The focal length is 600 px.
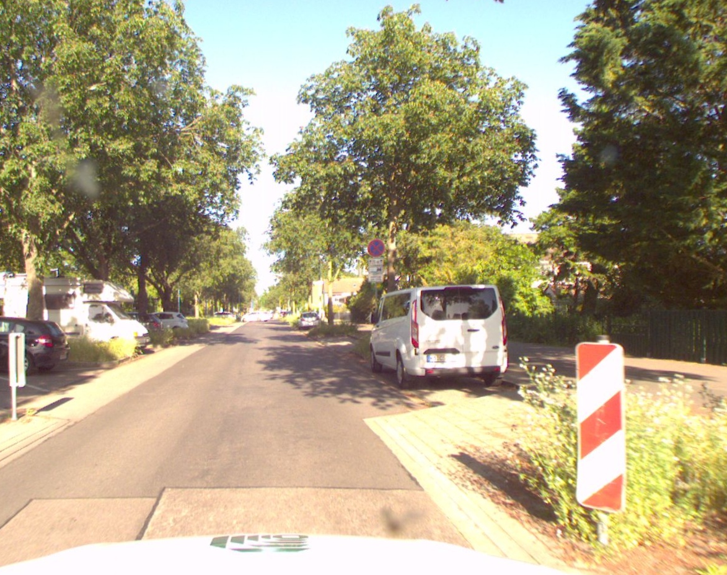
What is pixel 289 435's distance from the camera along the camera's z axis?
728 centimetres

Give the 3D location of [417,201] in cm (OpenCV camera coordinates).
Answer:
(158, -281, 2079)

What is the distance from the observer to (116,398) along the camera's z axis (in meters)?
10.2

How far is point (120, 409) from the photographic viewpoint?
9023mm

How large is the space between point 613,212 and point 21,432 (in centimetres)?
1250

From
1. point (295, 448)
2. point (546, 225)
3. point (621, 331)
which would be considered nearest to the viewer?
point (295, 448)

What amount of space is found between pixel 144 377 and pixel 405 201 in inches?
436

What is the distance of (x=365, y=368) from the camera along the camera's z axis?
1705cm

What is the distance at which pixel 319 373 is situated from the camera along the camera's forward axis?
15273 mm

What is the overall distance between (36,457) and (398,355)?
7.95 m

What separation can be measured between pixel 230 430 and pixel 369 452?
77.7 inches

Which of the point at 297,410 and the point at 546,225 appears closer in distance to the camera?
the point at 297,410

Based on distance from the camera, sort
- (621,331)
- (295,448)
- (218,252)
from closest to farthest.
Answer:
1. (295,448)
2. (621,331)
3. (218,252)

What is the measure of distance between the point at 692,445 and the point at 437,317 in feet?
22.9

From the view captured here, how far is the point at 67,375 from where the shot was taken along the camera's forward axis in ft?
46.1

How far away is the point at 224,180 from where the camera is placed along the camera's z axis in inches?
663

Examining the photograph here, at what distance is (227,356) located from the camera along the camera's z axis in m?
20.3

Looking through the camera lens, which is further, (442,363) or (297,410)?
(442,363)

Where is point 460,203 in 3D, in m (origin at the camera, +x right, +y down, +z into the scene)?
(3.22, -2.99, 22.94)

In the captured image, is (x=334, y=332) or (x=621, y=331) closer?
(x=621, y=331)

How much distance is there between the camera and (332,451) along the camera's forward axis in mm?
6591

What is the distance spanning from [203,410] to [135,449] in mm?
2464

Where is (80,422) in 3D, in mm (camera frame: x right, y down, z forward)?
(-4146, 1940, 8101)
